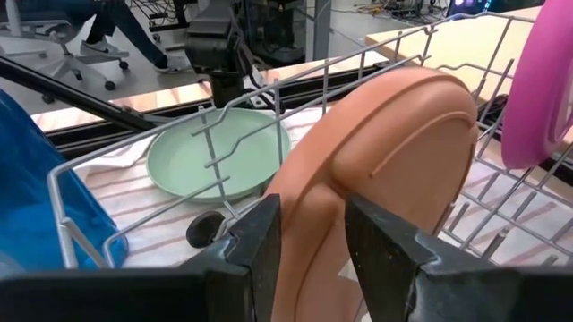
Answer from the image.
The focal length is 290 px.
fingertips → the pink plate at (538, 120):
10.1 inches
